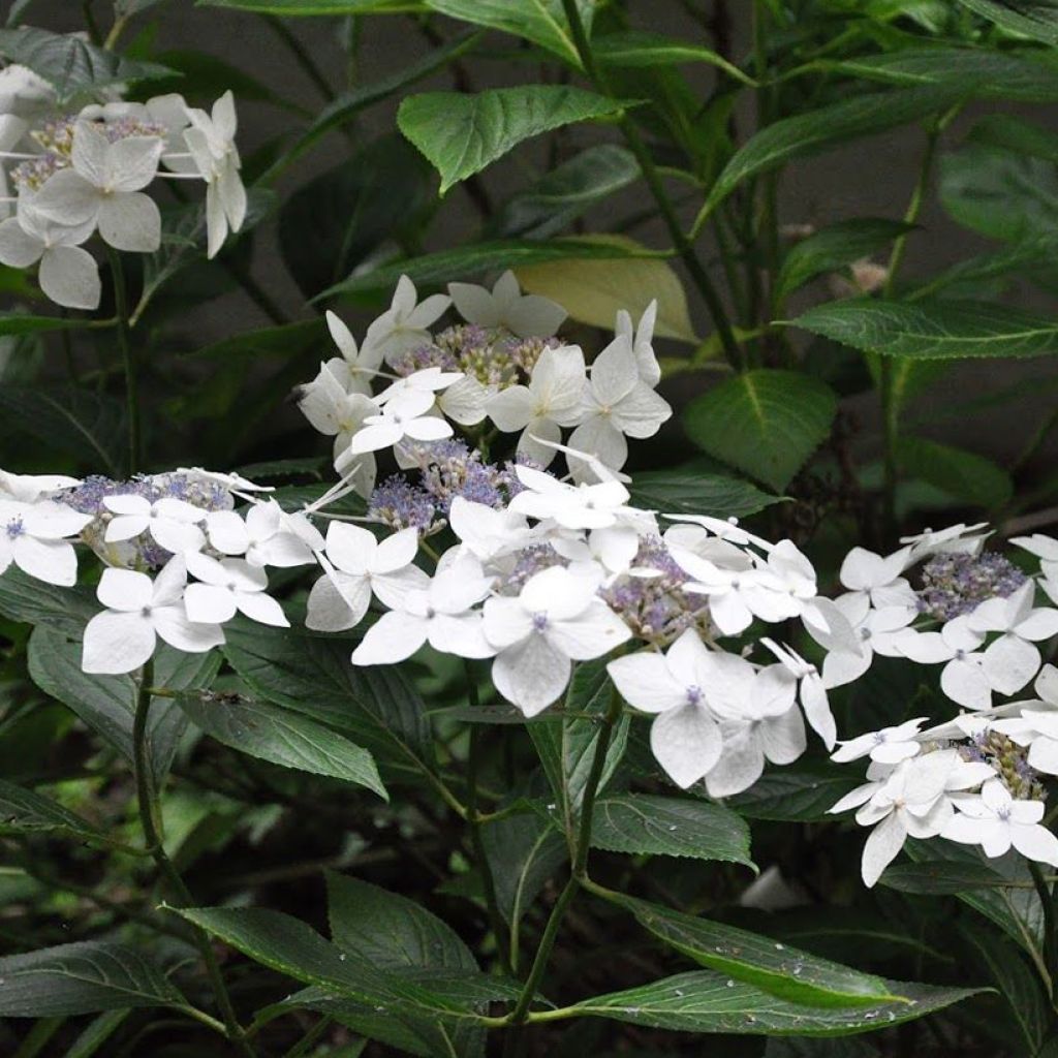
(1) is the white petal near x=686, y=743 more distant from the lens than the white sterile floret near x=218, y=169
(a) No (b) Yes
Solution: a
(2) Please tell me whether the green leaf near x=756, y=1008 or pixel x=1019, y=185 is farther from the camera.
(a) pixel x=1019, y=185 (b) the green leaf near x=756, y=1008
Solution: a
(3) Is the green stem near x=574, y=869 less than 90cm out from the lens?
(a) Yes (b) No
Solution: a
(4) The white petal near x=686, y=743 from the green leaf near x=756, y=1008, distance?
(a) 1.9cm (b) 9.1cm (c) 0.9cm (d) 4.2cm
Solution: b
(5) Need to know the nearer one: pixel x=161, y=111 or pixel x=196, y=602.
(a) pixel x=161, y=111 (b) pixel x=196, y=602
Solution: b
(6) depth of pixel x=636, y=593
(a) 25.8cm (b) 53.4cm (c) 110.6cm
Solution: b
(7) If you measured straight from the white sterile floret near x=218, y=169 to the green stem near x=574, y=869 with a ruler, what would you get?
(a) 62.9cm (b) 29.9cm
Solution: b
